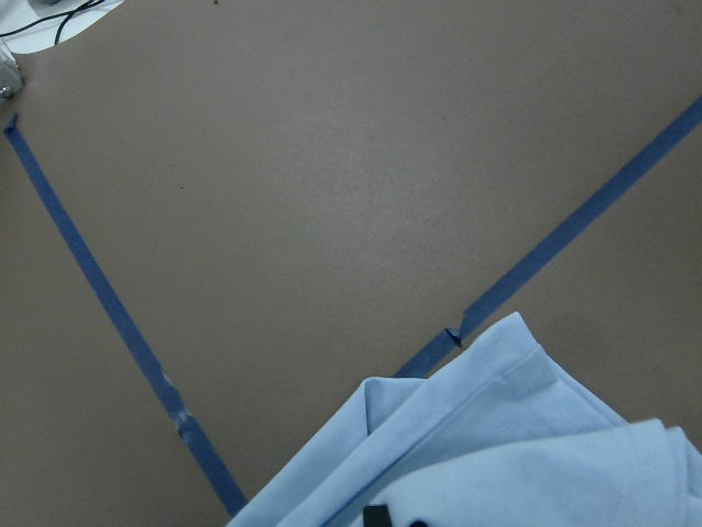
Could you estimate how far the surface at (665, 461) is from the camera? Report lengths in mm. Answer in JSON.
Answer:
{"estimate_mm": 181}
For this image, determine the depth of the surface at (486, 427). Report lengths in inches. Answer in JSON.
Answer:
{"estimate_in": 8.5}
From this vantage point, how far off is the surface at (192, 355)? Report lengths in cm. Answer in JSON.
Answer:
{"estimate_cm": 26.6}
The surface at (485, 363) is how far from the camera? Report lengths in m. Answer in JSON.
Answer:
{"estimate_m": 0.220}
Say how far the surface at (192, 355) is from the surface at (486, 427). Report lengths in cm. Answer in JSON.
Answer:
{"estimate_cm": 15.1}
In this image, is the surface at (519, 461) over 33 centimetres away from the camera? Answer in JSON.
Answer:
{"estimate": false}
